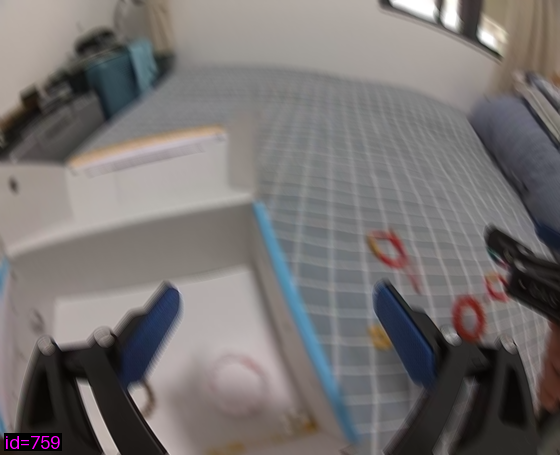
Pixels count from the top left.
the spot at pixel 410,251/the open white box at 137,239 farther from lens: the spot at pixel 410,251
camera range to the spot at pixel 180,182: 16.0 inches
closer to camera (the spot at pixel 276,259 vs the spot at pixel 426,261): the spot at pixel 276,259
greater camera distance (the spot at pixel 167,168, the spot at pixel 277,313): the spot at pixel 167,168
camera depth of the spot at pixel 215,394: 8.0 inches
